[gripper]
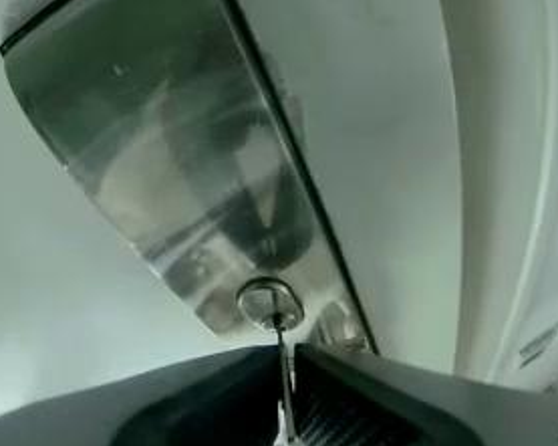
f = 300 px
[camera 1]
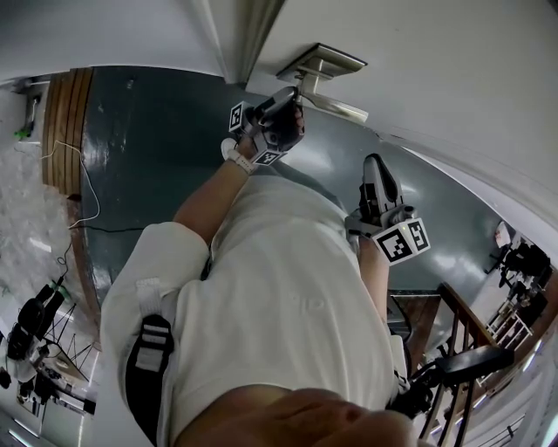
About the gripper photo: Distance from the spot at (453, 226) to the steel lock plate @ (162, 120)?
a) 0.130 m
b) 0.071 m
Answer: a)
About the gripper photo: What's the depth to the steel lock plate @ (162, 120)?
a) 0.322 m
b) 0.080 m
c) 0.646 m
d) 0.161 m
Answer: b)
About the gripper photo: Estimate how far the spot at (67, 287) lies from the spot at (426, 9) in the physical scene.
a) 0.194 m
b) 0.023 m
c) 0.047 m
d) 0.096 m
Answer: a)
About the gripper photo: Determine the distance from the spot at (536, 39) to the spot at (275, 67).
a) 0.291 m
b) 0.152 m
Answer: b)
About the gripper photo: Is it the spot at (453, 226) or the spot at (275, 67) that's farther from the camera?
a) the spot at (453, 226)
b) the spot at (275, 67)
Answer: a)
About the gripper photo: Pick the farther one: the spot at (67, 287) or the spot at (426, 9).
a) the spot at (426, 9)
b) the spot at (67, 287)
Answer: b)
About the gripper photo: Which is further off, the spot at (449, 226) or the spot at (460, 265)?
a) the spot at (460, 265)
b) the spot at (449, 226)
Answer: a)
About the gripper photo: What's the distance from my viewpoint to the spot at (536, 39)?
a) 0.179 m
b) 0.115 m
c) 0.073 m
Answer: b)
